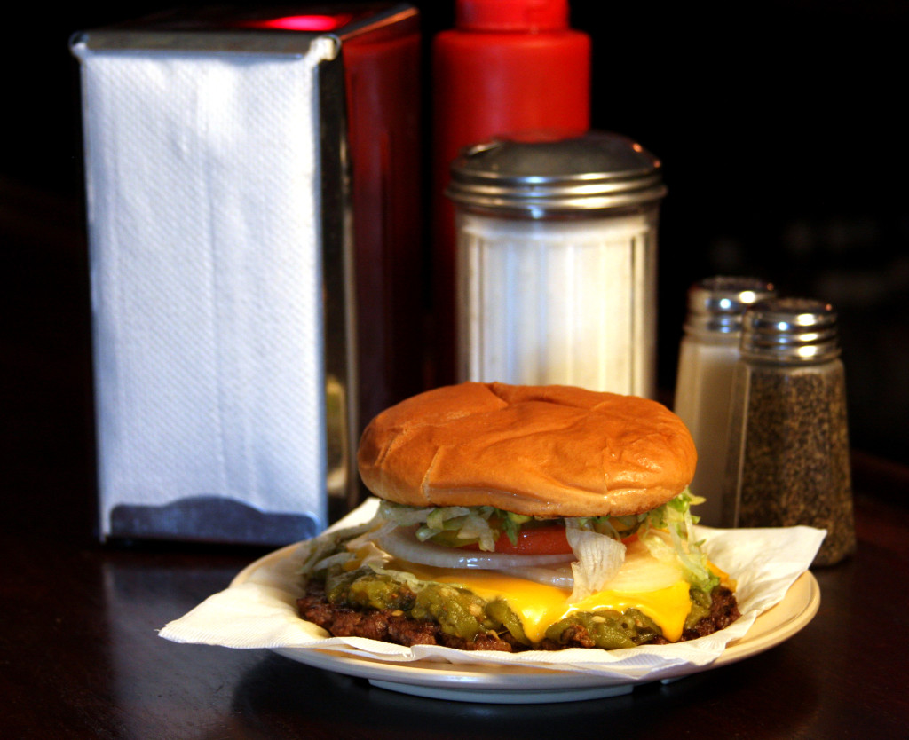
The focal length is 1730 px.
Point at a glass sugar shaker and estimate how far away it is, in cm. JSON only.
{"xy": [558, 262], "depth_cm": 71.6}
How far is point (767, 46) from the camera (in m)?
0.89
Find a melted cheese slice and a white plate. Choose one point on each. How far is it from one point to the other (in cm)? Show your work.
Melted cheese slice: pixel (557, 605), depth ≈ 56.1 cm
White plate: pixel (540, 677), depth ≈ 54.0 cm
Gap across the image ≈ 2.1 cm
Depth gap = 56.1 − 54.0 = 2.1 cm
Total distance = √(gap across the image² + depth gap²) = √(2.1² + 2.1²) = 3.0 cm
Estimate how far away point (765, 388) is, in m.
0.69
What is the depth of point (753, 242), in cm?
93.5
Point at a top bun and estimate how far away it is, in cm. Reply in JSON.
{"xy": [526, 451], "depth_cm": 57.0}
